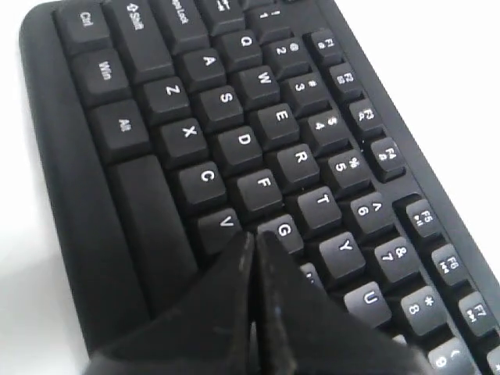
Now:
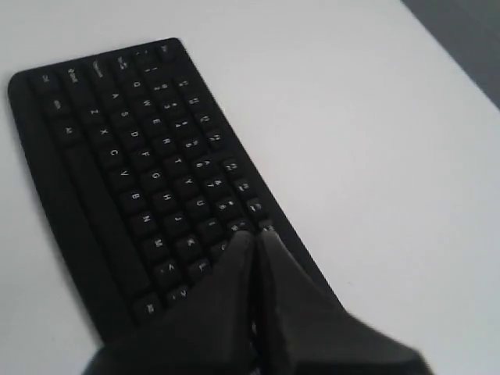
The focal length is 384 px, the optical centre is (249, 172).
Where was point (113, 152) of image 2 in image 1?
[204, 174]
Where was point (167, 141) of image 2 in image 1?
[301, 155]
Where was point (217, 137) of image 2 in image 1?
[391, 153]
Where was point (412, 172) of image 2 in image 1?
out of view
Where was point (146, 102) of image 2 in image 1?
[263, 77]
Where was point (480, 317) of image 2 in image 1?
out of view
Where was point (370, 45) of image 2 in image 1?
out of view
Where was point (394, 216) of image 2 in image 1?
out of view
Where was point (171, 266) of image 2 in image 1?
out of view
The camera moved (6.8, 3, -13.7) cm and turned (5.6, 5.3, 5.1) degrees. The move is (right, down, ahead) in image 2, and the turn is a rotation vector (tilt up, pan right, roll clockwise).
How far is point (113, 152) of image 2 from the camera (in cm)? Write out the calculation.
Same point in image 1: (204, 174)
Lens distortion: small
Corrected for the turn = (204, 174) rotated by (-5.6, -5.3, -5.1) degrees = (169, 218)
Shift in y = 218 - 152 = 66 px
Pixels from centre = 218 - 172 = 46 px
Depth = (focal length × move down - pixels from centre × move ahead) / shift = (384 × 3 - 46 × (-13.7)) / 66 = (1152 - (-630.2)) / 66 = 1782.2 / 66 = 27.0 cm
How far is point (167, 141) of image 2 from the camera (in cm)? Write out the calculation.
Same point in image 1: (301, 155)
Lens distortion: small
Corrected for the turn = (301, 155) rotated by (-5.6, -5.3, -5.1) degrees = (265, 190)
Shift in x = 265 - 167 = 98 px
Pixels from centre = 265 - 249 = 16 px
Depth = (focal length × move right - pixels from centre × move ahead) / shift = (384 × 6.8 - 16 × (-13.7)) / 98 = (2611.2 - (-219.2)) / 98 = 2830.4 / 98 = 28.9 cm
